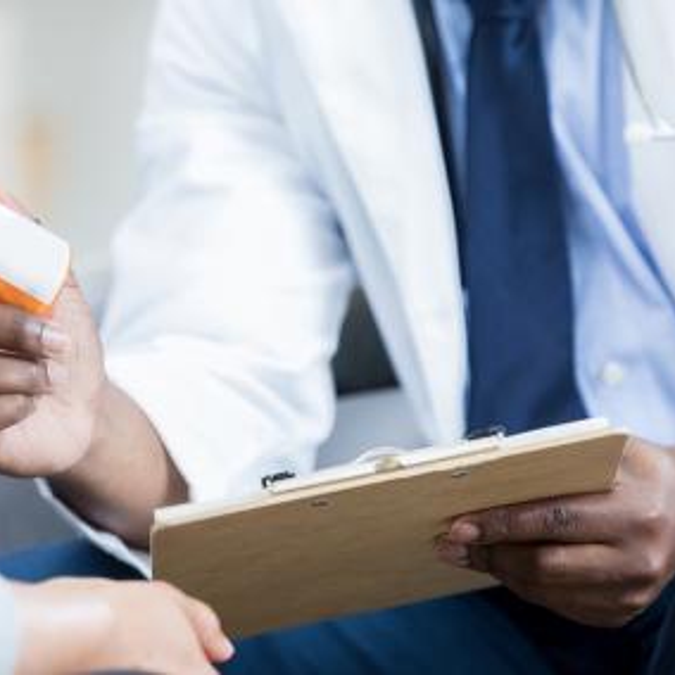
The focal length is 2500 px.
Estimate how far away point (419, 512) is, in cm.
151.9
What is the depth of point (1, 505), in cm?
191.5
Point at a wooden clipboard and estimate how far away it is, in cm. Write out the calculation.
Position in the image: (364, 526)
Opposite edges: (160, 578), (621, 450)
Apparent size = √((621 − 160)² + (578 − 450)²) = 478 px
Actual size ≈ 29.0 cm
Depth = focal length × actual size / apparent size = 2500 × 29.0 / 478 = 151.7 cm
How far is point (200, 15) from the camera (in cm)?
199.1
